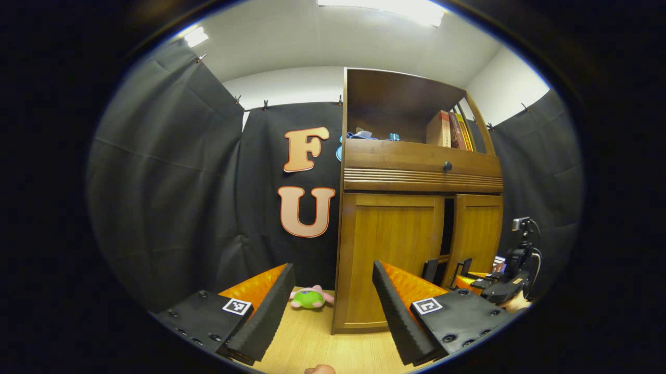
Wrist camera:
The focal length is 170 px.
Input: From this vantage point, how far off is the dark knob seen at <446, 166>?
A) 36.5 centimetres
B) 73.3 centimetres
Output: A)
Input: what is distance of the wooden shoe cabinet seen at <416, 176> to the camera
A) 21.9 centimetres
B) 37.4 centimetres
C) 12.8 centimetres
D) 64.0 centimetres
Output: B)
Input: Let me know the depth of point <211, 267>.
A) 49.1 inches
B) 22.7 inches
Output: B)
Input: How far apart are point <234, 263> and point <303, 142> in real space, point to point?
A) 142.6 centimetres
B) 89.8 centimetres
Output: B)
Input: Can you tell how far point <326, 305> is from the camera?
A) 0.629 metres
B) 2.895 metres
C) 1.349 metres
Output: A)
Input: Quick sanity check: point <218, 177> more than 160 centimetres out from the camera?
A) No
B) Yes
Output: A)
